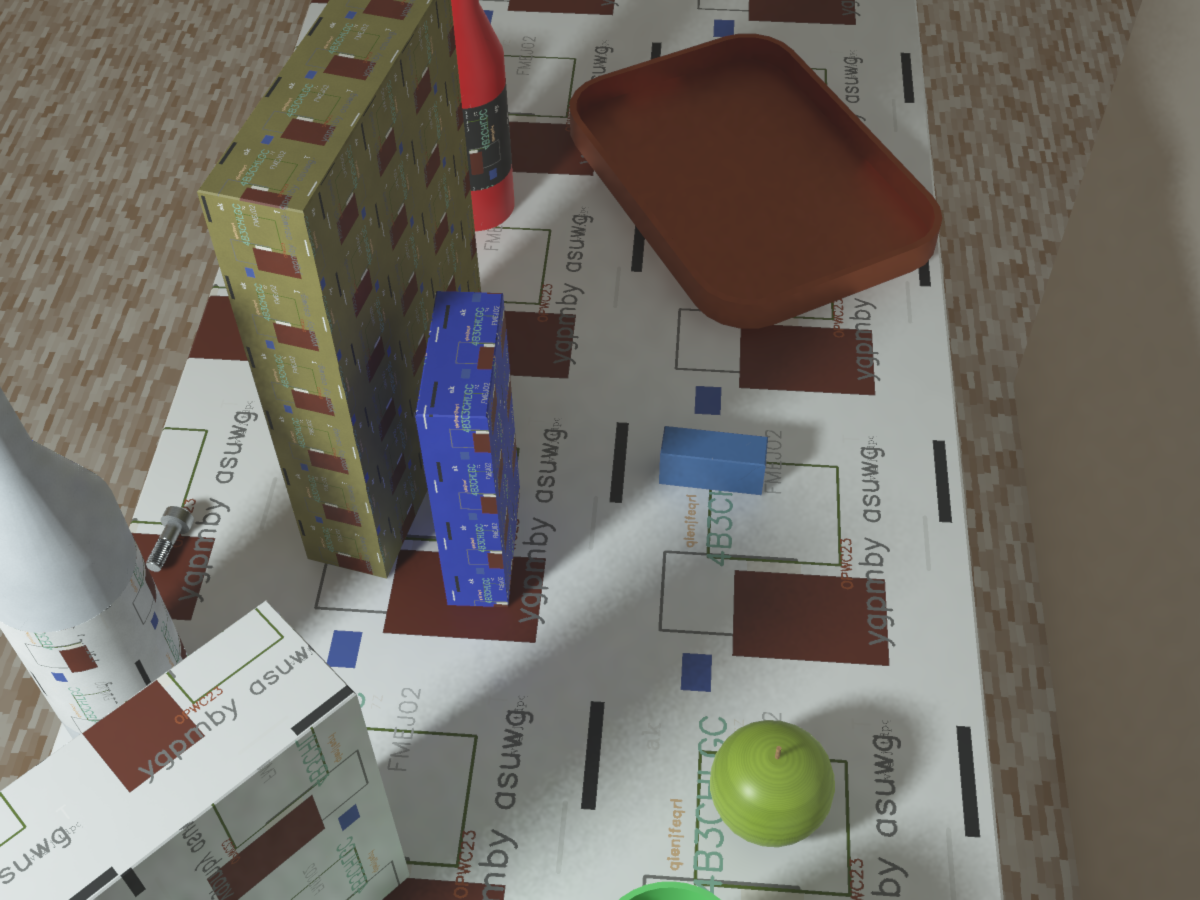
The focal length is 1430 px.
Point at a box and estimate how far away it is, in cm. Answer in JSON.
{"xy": [348, 261], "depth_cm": 71.2}
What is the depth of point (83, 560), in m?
0.669
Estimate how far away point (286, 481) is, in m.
0.831
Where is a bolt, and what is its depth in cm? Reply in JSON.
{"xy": [174, 527], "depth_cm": 89.5}
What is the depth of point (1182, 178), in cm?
141.1
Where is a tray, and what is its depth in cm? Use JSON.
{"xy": [753, 179], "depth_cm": 110.8}
